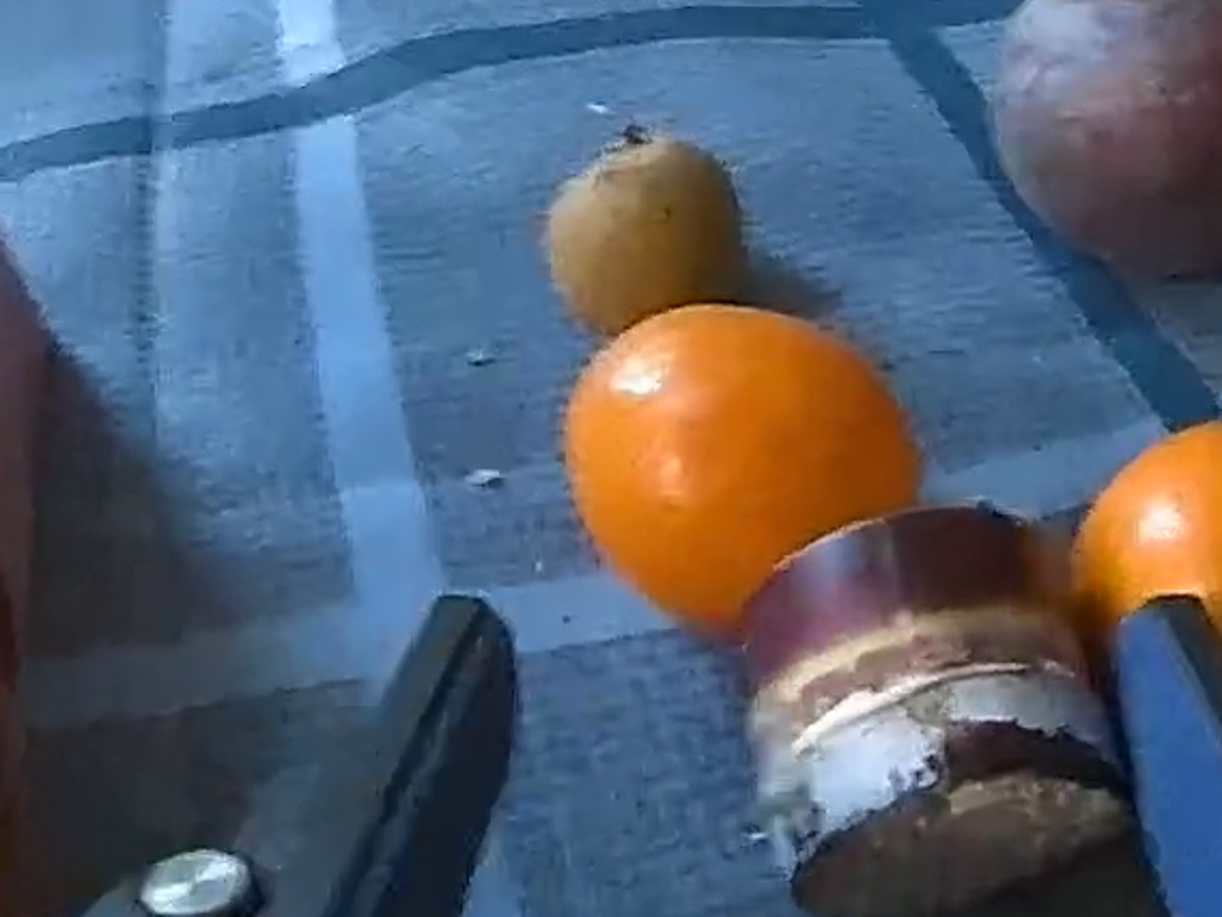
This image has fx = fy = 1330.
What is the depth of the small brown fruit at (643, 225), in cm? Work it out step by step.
Actual size ≈ 2.6 cm
Edges: (547, 253), (737, 198)
Apparent size = √((737 - 547)² + (253 - 198)²) = 198 px
Distance from the camera = focal length · actual size / apparent size = 1330 · 2.6 / 198 = 17.5 cm
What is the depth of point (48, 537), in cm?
14.8
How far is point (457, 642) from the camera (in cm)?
10.4
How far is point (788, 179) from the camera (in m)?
0.199
